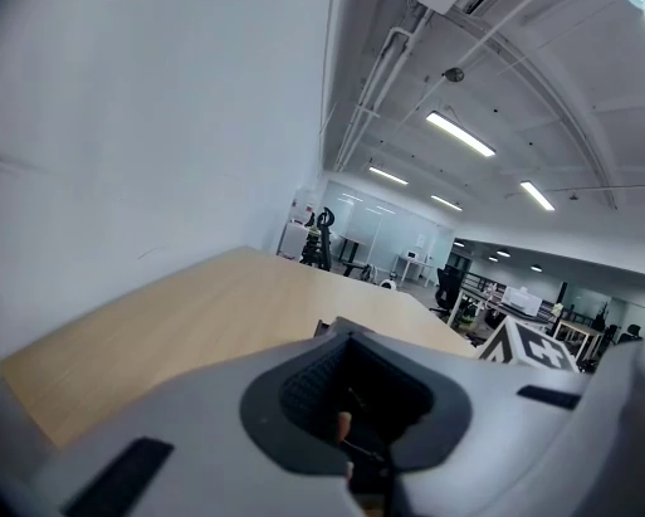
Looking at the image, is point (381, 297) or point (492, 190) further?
point (492, 190)

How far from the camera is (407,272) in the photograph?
13.558ft

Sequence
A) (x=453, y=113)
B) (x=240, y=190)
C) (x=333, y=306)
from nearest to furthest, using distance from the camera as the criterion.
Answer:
1. (x=333, y=306)
2. (x=240, y=190)
3. (x=453, y=113)

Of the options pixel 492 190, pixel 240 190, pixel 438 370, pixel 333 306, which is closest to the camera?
pixel 438 370

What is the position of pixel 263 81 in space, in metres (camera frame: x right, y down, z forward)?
(-0.225, -0.605, 0.493)

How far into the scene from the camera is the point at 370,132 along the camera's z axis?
3.444 metres

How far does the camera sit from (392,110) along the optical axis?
253.2 centimetres

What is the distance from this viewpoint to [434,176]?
377.1 cm

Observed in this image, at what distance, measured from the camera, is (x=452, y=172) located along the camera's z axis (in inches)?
139.08

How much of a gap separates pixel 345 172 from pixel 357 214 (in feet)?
3.396

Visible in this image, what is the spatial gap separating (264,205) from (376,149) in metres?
3.915

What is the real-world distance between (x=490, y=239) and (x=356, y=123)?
394.4 cm

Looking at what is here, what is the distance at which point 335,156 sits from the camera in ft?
12.636

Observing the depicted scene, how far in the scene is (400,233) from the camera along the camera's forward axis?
407.8cm

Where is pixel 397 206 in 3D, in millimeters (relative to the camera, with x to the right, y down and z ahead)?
(1728, -1183, 4032)

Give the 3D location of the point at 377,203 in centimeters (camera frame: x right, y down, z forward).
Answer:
(125.8, -126.9, 409.4)

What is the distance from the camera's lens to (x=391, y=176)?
391.7 cm

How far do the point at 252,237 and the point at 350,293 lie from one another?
2.281 feet

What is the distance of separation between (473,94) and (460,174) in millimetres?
2283

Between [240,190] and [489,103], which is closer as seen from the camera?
[240,190]

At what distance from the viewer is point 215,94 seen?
34.6 cm

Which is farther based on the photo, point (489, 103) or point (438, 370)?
point (489, 103)

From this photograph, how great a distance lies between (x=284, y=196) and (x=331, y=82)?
1195mm
